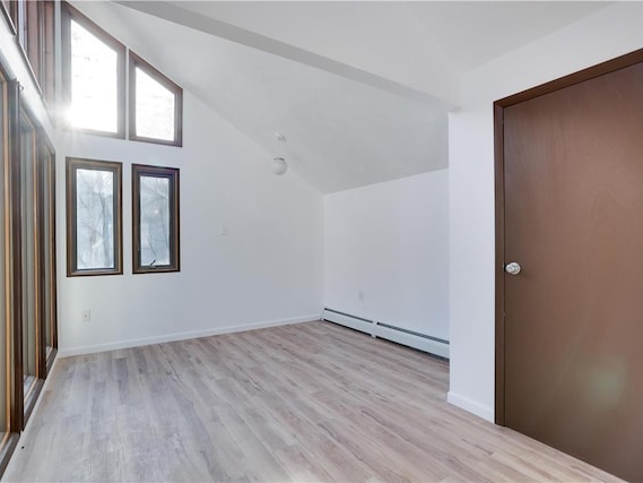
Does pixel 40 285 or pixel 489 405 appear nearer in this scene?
pixel 489 405

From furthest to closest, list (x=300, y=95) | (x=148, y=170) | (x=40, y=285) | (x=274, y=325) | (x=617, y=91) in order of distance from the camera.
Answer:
1. (x=274, y=325)
2. (x=148, y=170)
3. (x=300, y=95)
4. (x=40, y=285)
5. (x=617, y=91)

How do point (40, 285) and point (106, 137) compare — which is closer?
point (40, 285)

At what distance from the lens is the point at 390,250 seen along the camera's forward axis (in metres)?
4.15

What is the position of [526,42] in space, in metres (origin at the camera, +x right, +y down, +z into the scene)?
(1.17, -1.14, 2.02)

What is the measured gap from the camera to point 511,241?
2.15m

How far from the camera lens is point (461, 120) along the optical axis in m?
2.42

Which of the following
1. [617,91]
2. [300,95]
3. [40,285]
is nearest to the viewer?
[617,91]

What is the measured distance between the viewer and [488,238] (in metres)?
2.25

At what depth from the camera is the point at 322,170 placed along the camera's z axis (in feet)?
14.9

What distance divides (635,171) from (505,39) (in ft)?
3.32

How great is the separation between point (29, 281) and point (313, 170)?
3115 mm

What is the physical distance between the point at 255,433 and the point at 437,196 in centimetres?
264

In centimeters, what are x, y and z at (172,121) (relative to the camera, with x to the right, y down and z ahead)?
(-174, -140, 422)

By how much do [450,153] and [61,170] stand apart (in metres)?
3.60

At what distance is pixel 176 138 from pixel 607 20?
3.96m

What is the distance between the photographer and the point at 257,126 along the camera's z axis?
14.1ft

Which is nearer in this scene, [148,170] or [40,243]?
[40,243]

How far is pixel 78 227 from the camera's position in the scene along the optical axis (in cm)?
372

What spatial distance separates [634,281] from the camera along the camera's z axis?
5.41 feet

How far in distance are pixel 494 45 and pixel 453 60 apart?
257 millimetres

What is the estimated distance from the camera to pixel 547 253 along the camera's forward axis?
1985mm

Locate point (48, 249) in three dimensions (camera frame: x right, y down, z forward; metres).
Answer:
(-2.29, 0.07, 3.04)
